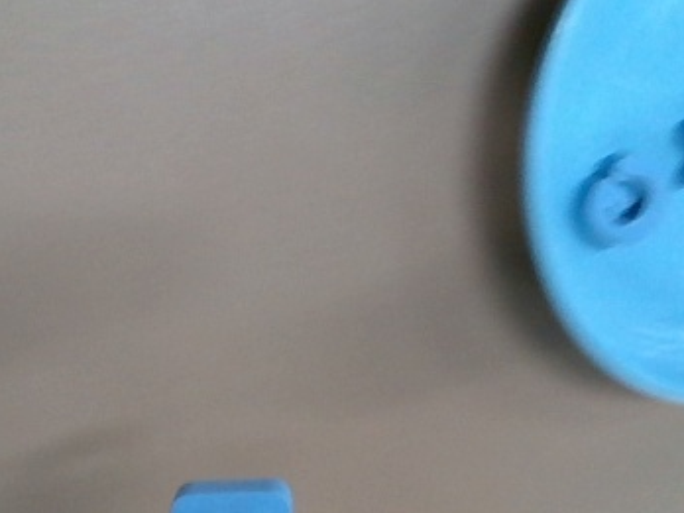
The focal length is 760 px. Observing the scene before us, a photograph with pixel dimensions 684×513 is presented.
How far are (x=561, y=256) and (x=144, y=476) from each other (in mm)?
160

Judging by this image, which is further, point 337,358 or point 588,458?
point 588,458

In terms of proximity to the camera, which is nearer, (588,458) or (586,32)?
(586,32)

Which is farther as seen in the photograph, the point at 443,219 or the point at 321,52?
the point at 443,219

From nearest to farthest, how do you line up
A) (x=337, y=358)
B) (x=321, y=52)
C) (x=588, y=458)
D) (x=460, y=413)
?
(x=321, y=52) < (x=337, y=358) < (x=460, y=413) < (x=588, y=458)

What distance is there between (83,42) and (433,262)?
5.23 inches

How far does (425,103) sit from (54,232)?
0.125 m

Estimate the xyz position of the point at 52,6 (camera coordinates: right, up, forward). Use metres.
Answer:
(-0.081, 0.070, 0.212)

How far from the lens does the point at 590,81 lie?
26.6 centimetres

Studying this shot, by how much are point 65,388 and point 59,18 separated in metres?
0.111

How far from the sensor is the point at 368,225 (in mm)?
257

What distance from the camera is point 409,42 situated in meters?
0.249

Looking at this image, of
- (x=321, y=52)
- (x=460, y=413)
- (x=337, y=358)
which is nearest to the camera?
(x=321, y=52)

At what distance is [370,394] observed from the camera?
0.271 metres

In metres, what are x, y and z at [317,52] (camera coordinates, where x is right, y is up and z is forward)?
(-0.008, 0.063, 0.240)

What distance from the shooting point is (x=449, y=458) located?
0.942ft

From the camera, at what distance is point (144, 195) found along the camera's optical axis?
230 millimetres

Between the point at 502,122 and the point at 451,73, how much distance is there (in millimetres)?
25

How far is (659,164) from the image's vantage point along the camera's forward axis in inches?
11.18

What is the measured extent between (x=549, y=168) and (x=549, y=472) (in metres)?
0.124

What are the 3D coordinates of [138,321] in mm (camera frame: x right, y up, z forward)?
(-65, -21, 237)

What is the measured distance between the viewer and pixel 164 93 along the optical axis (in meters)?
0.226

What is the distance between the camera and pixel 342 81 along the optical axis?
0.244m
